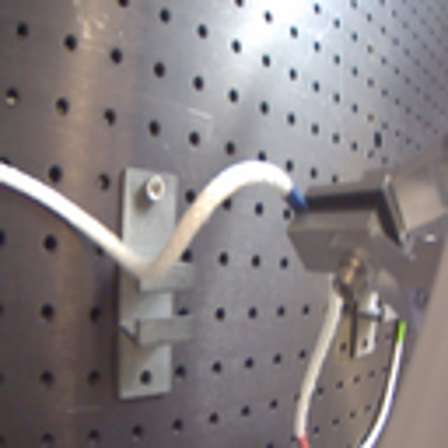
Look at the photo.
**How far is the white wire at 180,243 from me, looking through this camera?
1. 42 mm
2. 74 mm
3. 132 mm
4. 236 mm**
3

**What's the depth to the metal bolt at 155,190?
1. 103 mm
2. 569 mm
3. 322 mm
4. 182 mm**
4

